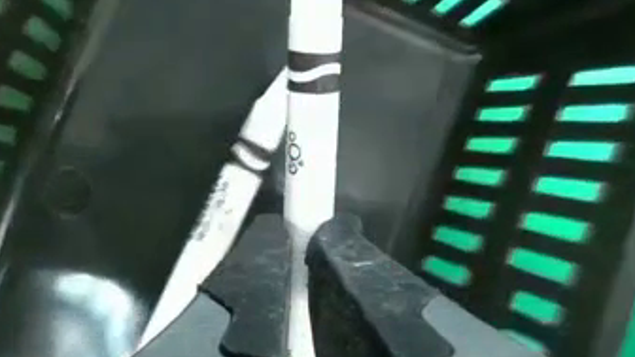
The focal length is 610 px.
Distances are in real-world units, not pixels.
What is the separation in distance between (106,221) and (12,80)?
3.6 centimetres

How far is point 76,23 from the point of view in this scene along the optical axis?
122mm

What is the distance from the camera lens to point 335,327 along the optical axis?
0.086m

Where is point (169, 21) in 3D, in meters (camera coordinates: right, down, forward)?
(-0.033, -0.034, 0.130)

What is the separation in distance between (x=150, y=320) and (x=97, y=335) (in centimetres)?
1.2

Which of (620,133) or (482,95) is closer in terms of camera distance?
(620,133)

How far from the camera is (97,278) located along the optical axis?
12.9 cm

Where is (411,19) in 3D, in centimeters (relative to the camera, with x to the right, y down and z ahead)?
(2.1, -3.6, 14.1)

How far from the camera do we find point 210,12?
0.132 meters

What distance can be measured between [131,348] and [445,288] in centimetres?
6.7

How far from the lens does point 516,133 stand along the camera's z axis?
130mm

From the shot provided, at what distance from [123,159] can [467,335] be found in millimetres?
86

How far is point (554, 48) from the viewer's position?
12.5 cm

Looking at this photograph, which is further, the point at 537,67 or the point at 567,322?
the point at 537,67

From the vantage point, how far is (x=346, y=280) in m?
0.081

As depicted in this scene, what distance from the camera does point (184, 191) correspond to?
132 mm

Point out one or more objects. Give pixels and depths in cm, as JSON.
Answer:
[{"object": "white crayon", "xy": [310, 53], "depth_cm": 9.6}, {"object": "black bin", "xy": [123, 91], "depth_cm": 12.9}]

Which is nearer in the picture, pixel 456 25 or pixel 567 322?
pixel 567 322
